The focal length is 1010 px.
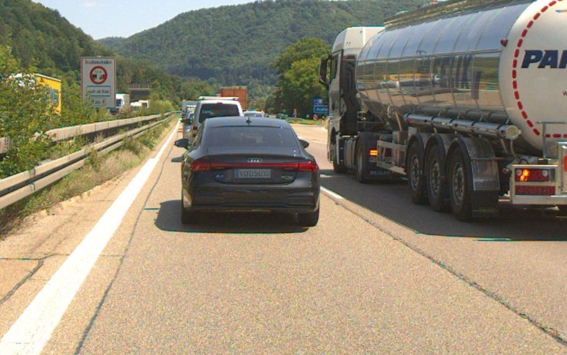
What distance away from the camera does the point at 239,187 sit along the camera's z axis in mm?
12594

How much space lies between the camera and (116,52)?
40.2 metres

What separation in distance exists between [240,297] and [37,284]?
1.89 m

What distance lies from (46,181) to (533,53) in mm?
6721

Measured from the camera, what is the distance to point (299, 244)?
12012mm

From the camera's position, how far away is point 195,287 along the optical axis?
352 inches

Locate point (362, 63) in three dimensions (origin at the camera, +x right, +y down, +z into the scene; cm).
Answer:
(181, -250, 2323)

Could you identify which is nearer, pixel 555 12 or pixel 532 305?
pixel 532 305

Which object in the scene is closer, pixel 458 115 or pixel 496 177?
pixel 496 177

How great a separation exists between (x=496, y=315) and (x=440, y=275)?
177 centimetres

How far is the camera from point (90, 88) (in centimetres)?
4021

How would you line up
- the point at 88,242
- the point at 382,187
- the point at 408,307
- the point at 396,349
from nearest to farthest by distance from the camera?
1. the point at 396,349
2. the point at 408,307
3. the point at 88,242
4. the point at 382,187

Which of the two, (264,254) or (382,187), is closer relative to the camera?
(264,254)

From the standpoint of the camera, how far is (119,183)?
21001 millimetres

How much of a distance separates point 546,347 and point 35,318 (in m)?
3.63

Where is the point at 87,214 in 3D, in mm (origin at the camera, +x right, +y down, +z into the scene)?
(-2908, 527, 14870)

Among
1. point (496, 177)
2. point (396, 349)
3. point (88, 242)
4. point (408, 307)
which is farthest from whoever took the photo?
point (496, 177)

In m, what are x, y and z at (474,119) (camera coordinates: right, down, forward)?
(2.88, -0.85, 15.47)

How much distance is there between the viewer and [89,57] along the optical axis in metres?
40.1

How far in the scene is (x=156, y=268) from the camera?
9970mm

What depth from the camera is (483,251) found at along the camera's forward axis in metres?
11.6

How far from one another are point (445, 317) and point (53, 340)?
9.82 ft

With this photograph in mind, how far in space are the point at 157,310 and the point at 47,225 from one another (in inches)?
231
